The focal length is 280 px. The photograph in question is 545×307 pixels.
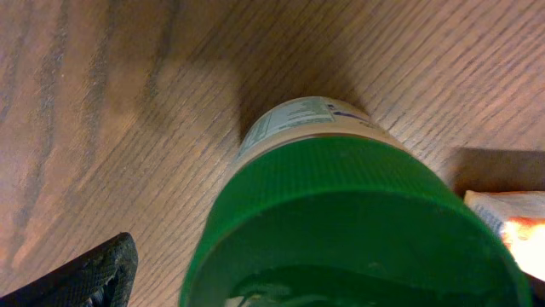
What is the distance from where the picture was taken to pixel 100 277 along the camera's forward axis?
77 mm

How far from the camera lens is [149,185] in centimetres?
14.0

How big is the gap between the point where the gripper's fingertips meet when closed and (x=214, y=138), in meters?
0.059

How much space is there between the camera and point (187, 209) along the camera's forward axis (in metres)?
0.143

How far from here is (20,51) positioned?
121 millimetres

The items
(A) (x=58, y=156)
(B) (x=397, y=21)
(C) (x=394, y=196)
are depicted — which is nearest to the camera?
(C) (x=394, y=196)

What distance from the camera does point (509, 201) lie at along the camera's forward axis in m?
0.116

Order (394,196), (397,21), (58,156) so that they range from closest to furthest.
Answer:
(394,196) → (397,21) → (58,156)

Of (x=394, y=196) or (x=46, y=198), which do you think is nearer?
(x=394, y=196)

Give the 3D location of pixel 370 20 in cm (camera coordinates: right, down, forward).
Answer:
(3.9, -5.1, 10.7)

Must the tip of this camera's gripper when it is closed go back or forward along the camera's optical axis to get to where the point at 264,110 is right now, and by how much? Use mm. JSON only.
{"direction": "forward", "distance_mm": 28}

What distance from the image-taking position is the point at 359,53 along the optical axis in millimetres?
112

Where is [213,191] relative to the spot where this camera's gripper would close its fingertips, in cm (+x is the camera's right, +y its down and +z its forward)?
(-2.8, -1.5, 4.3)

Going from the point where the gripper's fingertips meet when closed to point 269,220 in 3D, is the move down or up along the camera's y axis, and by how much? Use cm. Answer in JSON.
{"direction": "up", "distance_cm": 2.3}

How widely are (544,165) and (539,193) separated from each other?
0.041ft

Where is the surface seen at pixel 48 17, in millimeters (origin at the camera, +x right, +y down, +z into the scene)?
(-93, -57, 115)

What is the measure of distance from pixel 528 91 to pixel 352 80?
0.236 ft

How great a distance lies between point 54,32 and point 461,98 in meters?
0.175

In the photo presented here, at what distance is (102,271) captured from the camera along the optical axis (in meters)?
0.077

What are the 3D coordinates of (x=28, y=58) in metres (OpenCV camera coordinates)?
(-0.107, -0.042, 0.121)

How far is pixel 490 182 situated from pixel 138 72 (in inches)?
6.58

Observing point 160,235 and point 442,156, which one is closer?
point 442,156

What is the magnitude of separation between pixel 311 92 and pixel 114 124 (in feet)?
0.303

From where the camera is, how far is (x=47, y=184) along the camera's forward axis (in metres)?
0.144

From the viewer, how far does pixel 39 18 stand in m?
0.115

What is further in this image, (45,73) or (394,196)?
(45,73)

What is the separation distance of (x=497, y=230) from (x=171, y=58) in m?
0.150
